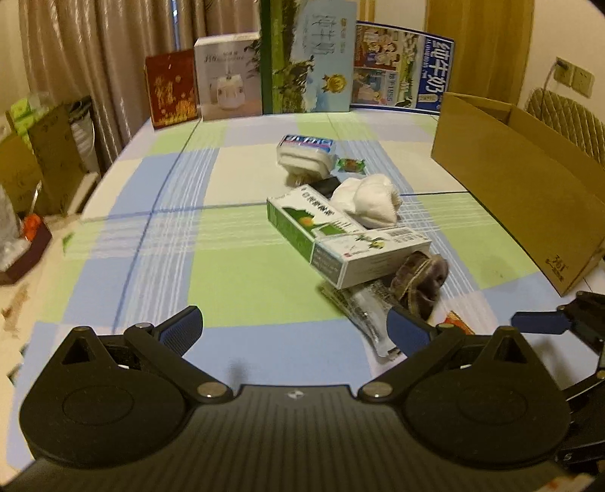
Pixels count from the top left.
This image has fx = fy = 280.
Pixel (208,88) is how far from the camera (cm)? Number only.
50.7
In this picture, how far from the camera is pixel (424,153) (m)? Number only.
0.467
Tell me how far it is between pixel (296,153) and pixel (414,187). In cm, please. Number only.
18.1
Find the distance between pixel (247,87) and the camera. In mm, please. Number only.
523
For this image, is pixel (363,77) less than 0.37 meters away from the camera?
No.
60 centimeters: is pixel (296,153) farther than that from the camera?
No.
